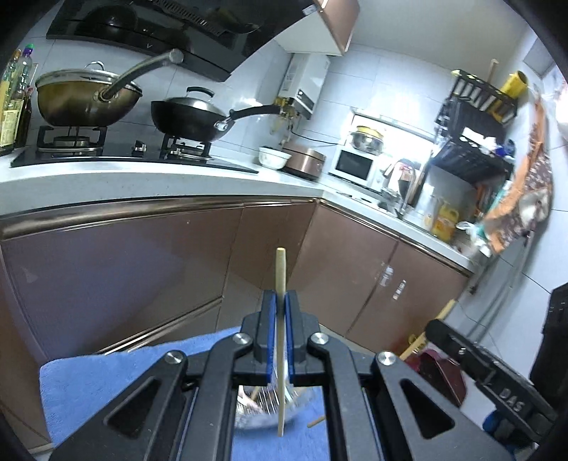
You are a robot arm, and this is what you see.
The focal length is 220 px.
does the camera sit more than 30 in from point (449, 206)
Yes.

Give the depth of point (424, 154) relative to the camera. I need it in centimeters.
125.2 cm.

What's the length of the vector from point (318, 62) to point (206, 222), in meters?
1.458 m.

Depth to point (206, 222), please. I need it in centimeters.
47.3 cm.

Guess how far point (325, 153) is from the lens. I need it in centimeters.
154.8 cm.

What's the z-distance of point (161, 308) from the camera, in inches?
17.7 in.

